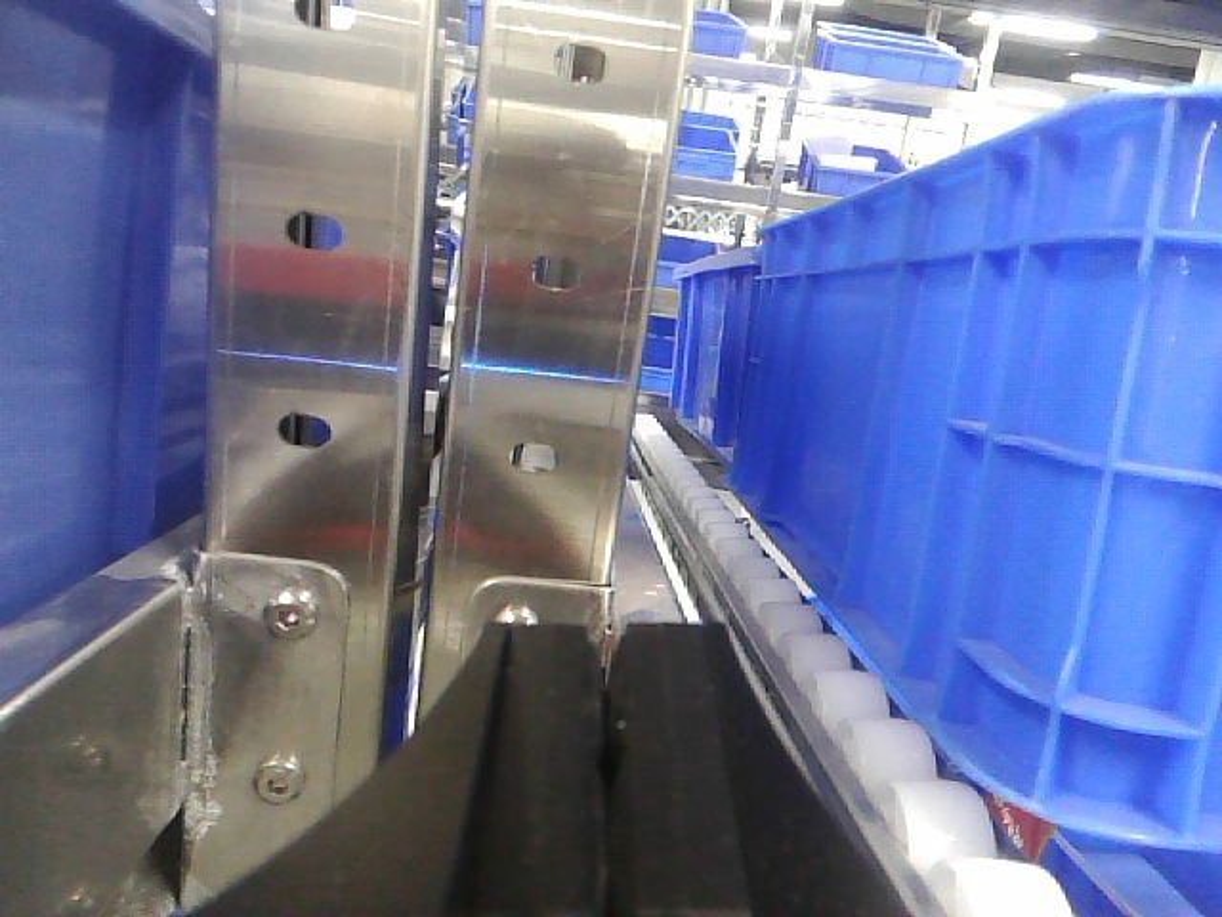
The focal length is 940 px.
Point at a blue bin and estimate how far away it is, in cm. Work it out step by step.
Position in the image: (978, 449)
Opposite edges: (976, 148), (976, 780)
Size in the image = 780 - 148 = 632 px
True size ≈ 15.6 cm
Depth = focal length × true size / size in the image = 940 × 15.6 / 632 = 23.2 cm
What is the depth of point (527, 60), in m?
0.216
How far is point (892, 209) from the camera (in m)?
0.293
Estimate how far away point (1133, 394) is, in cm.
20.2
